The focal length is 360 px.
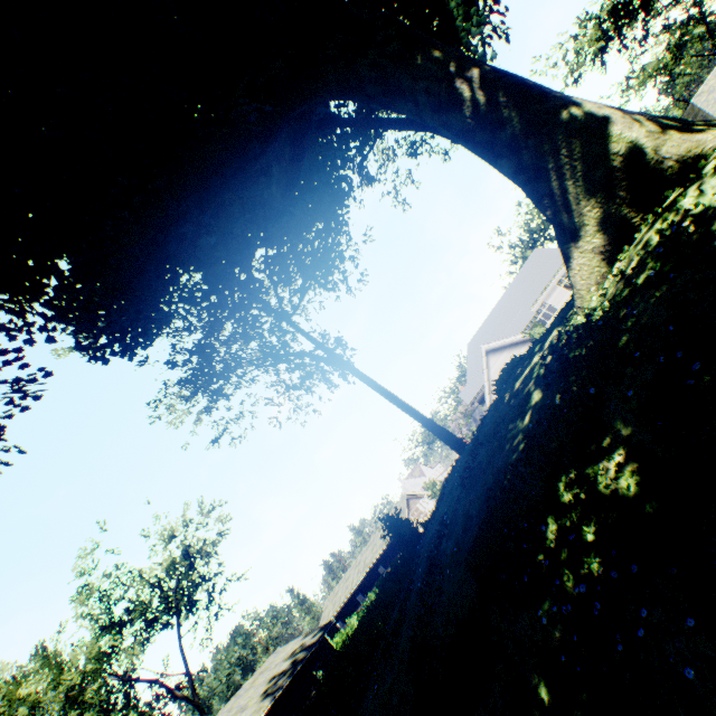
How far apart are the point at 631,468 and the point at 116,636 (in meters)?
38.4

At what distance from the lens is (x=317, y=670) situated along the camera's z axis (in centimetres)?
3466

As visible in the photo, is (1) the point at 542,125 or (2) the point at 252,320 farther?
(2) the point at 252,320

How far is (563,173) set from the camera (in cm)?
748

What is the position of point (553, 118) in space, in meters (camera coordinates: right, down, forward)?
(3.99, -4.91, 7.32)

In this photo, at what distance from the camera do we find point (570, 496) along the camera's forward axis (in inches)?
211

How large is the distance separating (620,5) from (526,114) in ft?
104

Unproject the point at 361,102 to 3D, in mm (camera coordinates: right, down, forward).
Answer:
(112, -7302, 10227)

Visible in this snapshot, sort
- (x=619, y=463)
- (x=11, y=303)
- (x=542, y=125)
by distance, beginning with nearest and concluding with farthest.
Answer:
(x=619, y=463) < (x=542, y=125) < (x=11, y=303)

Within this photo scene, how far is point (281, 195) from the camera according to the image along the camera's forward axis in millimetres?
15164

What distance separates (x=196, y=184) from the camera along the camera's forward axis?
26.3 ft

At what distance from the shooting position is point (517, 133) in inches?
304

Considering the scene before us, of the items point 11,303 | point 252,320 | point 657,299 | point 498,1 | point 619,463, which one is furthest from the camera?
point 252,320

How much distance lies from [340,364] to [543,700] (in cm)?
1776

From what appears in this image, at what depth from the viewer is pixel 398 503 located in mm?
50812

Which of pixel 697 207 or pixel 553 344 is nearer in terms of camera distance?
pixel 697 207

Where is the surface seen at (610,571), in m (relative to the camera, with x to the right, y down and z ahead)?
(2.90, 2.45, 4.12)

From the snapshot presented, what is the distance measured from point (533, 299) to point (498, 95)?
1556 inches

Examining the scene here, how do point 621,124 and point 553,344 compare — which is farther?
point 553,344

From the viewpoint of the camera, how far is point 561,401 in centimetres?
676

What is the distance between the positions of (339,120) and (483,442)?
1545 cm

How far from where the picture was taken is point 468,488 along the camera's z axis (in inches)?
392

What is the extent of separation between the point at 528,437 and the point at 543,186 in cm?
539
